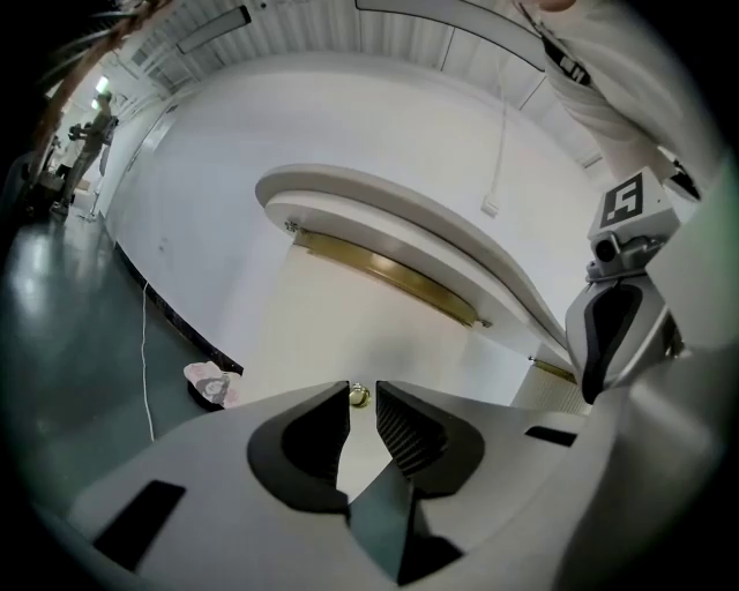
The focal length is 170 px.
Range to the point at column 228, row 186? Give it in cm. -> Its depth is about 73.8 centimeters.
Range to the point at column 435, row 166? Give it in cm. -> Its depth is about 73.3 centimeters.
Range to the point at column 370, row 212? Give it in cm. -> Its depth is about 11.5 centimeters.
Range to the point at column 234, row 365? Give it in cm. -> Its depth is about 71.7 centimeters.
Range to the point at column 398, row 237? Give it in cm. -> Its depth is about 11.5 centimeters.
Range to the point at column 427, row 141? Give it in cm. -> Its depth is about 73.5 centimeters.
